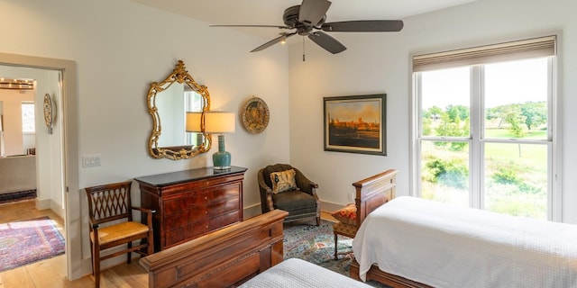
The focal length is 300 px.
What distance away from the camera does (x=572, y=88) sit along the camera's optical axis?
9.93 ft

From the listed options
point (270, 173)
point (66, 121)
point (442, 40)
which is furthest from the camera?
point (270, 173)

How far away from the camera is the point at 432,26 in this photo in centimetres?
382

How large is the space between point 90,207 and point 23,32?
170 centimetres

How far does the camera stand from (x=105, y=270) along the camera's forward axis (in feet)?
10.3

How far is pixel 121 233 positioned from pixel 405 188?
3.48 m

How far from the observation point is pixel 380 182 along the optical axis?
3.21m

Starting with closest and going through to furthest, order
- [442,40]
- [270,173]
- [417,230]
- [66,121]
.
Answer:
1. [417,230]
2. [66,121]
3. [442,40]
4. [270,173]

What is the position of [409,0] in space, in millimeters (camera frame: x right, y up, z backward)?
(1369, 1624, -3400)

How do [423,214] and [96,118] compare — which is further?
[96,118]

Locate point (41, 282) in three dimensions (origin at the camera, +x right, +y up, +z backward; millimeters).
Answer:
(-2370, -1330, -2895)

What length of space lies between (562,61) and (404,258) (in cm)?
265

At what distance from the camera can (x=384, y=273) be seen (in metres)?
2.58

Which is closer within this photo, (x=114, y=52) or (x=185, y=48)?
(x=114, y=52)

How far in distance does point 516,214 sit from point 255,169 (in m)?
3.49

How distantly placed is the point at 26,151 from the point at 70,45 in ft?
26.5

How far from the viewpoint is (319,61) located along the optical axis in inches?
195

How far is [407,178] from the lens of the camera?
414 cm

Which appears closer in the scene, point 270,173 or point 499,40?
point 499,40

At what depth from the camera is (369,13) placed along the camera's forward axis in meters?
3.76

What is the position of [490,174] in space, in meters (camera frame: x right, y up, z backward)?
(2.43, -0.36, -3.62)

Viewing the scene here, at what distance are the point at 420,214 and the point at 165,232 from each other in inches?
98.8

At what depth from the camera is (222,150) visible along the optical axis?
397 cm
